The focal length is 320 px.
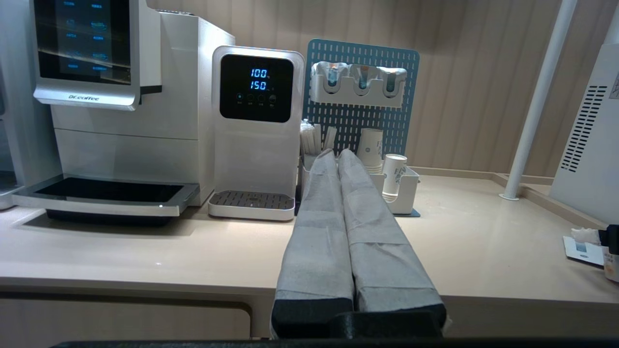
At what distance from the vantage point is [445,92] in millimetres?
1093

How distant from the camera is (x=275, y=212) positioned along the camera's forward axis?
685 millimetres

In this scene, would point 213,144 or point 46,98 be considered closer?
point 46,98

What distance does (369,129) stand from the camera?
2.648 ft

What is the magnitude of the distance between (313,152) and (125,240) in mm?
426

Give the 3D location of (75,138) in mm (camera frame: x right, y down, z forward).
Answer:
(-486, -81, 648)

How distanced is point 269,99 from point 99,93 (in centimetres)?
29.2

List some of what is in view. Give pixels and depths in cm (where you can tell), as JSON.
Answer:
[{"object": "white water dispenser", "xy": [256, 130]}, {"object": "silver coffee machine", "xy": [87, 53], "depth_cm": 51.0}]

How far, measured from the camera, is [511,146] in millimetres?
1166

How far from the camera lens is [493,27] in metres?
1.03

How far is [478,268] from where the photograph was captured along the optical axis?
1.915 ft

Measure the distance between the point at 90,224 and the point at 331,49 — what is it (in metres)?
0.64

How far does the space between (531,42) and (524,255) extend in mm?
794

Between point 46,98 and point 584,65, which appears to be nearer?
point 46,98

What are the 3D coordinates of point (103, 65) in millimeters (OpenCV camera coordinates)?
(-339, -184, 514)

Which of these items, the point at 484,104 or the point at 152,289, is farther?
the point at 484,104

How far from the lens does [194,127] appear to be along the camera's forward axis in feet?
2.13

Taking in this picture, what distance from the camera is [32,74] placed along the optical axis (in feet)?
2.08
